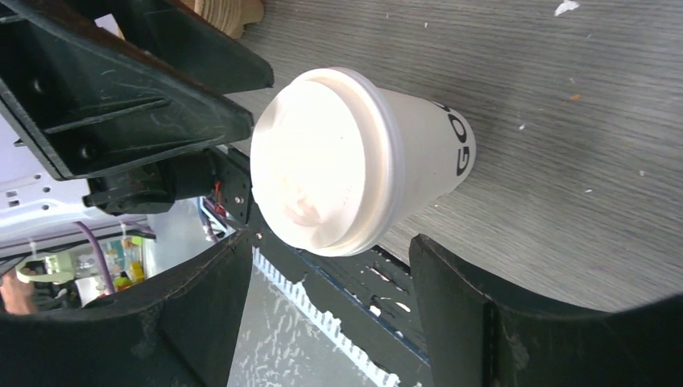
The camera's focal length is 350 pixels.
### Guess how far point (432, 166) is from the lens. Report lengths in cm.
The camera is 17.2 cm from point (432, 166).

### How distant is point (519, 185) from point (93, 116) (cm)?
It's about 22.4 cm.

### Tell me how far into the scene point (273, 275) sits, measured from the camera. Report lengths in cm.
42.4 cm, roughly.

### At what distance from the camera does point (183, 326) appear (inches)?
Around 3.3 in.

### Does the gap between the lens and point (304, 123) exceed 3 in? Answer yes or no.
yes

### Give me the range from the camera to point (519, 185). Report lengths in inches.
Looks like 8.3 in.

